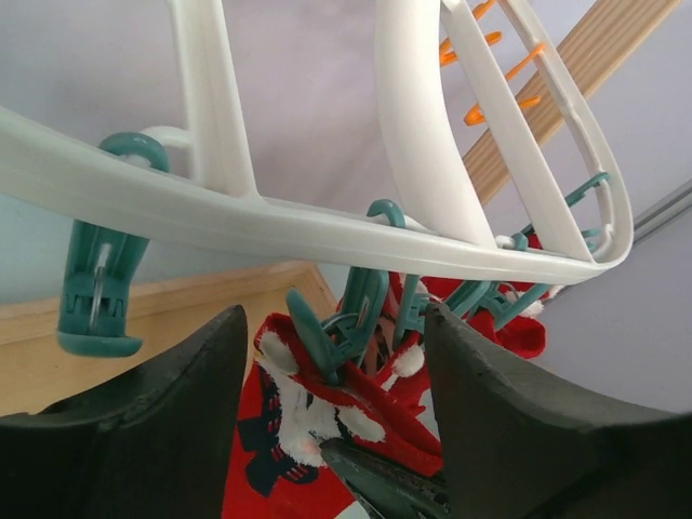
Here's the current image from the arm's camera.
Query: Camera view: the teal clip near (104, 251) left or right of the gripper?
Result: left
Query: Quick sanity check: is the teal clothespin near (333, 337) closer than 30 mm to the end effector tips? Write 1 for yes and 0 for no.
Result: 1
